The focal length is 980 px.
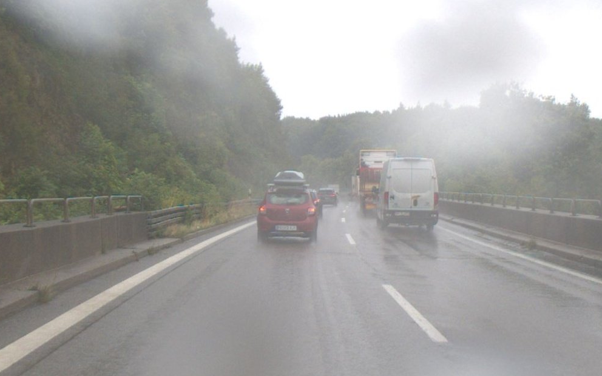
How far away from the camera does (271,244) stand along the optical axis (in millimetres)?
26464

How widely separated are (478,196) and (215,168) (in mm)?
17027

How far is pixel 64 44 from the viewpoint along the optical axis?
142 ft

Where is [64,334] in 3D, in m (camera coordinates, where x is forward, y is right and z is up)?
(10.01, -2.42, -1.42)

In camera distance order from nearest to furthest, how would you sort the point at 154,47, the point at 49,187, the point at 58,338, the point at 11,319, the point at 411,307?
the point at 58,338 < the point at 11,319 < the point at 411,307 < the point at 49,187 < the point at 154,47

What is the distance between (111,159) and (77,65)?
23.2 ft

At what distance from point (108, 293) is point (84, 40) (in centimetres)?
3827

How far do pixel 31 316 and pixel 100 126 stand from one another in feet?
106

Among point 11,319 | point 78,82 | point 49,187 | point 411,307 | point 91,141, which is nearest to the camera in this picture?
point 11,319

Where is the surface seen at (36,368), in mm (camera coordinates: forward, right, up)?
(8181, -2211, -1434)

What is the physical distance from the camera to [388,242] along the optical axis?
112ft

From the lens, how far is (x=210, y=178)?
6283 centimetres

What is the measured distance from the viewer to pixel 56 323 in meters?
10.9

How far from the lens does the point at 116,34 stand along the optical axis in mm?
49473

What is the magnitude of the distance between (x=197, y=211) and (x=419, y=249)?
7797mm

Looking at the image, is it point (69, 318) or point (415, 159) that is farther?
point (415, 159)

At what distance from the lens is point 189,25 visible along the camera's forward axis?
79.8m

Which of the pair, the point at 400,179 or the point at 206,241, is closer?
the point at 206,241

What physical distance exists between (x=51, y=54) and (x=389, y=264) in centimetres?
1696

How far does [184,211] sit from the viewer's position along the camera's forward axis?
3285cm

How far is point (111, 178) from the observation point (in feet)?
121

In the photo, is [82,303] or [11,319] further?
[82,303]

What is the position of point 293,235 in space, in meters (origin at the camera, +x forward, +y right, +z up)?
(26.73, -0.21, -1.24)
